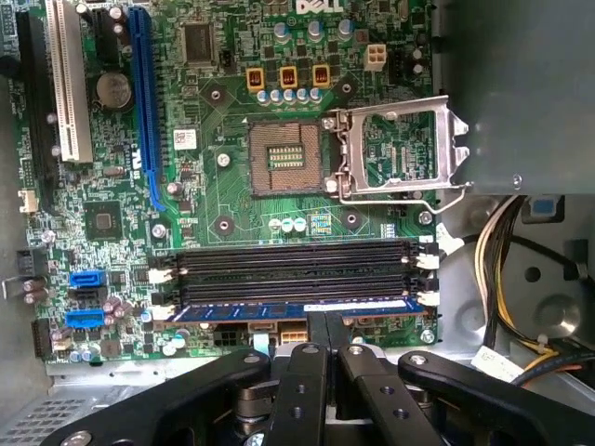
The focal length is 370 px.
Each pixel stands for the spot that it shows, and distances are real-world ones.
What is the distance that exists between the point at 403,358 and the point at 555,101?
100mm

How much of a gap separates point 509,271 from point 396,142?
0.356ft

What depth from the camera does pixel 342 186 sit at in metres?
0.209

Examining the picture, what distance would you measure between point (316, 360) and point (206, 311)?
0.361 ft

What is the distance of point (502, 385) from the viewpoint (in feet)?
0.310

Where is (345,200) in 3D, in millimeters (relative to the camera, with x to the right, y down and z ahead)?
(27, -16, 214)

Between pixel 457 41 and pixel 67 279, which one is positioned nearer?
pixel 457 41

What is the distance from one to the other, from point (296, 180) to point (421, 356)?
0.409 ft

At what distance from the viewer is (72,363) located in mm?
232

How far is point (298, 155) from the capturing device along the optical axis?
0.695 ft

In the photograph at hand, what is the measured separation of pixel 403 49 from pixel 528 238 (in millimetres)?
138

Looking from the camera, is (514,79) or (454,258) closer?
(514,79)

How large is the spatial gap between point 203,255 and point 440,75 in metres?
0.172

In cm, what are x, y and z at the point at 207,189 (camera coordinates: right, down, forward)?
(-5.3, -2.2, 21.5)

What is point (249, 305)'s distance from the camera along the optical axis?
0.210m

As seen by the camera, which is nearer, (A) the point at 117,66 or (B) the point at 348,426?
(B) the point at 348,426

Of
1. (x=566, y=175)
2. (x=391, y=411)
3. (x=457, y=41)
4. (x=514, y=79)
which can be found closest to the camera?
(x=391, y=411)

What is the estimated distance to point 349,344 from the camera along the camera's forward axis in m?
0.131

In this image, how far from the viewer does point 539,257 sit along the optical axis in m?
0.227

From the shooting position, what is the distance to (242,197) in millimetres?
215

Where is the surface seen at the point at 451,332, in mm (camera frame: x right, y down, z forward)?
(98, 67, 233)

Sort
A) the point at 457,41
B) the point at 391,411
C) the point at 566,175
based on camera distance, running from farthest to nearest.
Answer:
the point at 457,41, the point at 566,175, the point at 391,411

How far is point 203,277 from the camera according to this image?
21.4 centimetres
